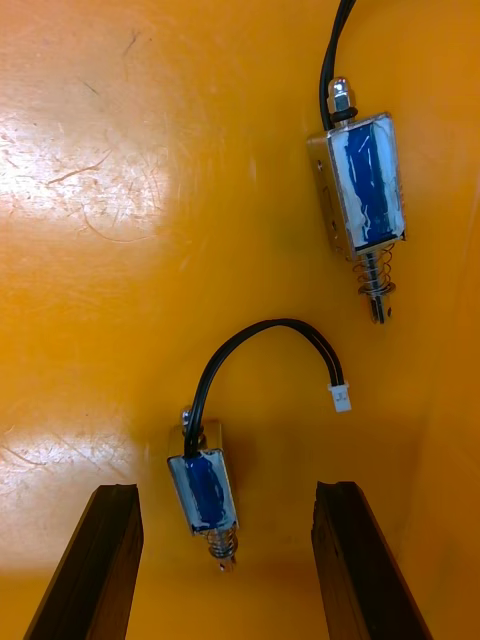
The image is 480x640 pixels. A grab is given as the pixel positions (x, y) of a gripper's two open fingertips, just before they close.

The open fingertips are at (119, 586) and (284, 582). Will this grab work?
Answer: No

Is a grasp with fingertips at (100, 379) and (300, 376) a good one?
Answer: No

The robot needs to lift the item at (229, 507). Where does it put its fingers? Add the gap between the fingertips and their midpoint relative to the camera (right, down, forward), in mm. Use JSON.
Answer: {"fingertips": [[146, 500], [268, 474]], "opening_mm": 39, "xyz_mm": [-7, 55, 122]}

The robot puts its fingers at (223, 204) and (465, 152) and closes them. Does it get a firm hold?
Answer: Yes

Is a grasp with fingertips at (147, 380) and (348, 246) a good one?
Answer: No

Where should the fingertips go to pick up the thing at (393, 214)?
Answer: [[281, 221], [423, 171]]

